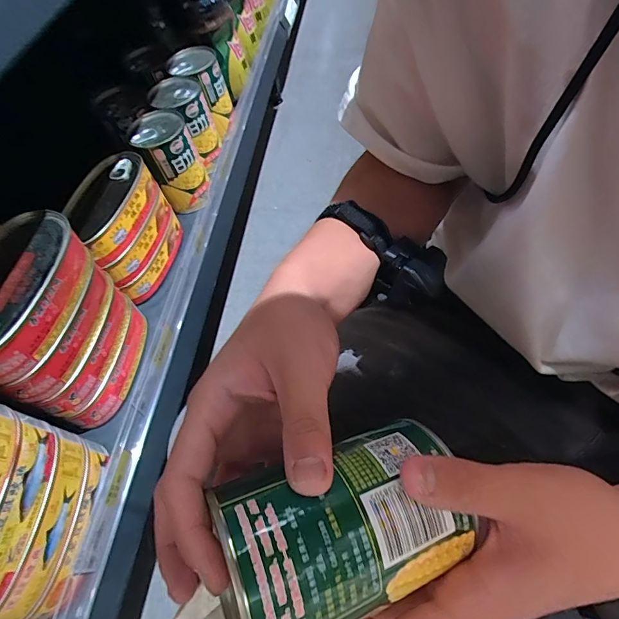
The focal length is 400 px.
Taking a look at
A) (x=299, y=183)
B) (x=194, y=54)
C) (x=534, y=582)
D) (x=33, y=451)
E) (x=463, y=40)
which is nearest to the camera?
(x=534, y=582)

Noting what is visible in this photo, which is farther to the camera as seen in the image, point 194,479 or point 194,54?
point 194,54

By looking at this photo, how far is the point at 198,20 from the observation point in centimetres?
58.6

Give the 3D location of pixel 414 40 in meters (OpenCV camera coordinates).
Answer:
(0.059, -0.152, 0.225)

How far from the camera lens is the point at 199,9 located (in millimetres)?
583

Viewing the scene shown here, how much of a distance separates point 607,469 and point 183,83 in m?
0.658

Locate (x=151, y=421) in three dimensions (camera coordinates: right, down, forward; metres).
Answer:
(-0.169, 0.120, 0.426)

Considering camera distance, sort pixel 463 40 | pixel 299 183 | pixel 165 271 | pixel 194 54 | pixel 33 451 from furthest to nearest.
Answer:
pixel 299 183 > pixel 194 54 > pixel 165 271 > pixel 33 451 > pixel 463 40

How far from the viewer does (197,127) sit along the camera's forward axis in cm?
55.5

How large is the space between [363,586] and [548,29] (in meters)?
0.244

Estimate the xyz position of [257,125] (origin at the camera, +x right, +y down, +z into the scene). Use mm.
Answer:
(-92, -329, 711)

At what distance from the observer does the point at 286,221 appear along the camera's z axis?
2.649 feet

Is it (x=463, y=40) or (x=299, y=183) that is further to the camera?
(x=299, y=183)

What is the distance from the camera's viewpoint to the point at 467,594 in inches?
6.80

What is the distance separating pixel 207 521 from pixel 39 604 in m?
0.253

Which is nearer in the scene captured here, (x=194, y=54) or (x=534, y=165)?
(x=534, y=165)

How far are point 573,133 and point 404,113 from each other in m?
0.122

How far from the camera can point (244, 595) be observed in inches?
6.00

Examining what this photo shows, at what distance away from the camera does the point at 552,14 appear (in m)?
0.166

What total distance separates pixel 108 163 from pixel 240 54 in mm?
340

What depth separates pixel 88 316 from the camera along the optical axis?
0.357 meters

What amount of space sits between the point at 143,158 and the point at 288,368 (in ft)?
1.289

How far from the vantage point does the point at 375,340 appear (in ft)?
1.269
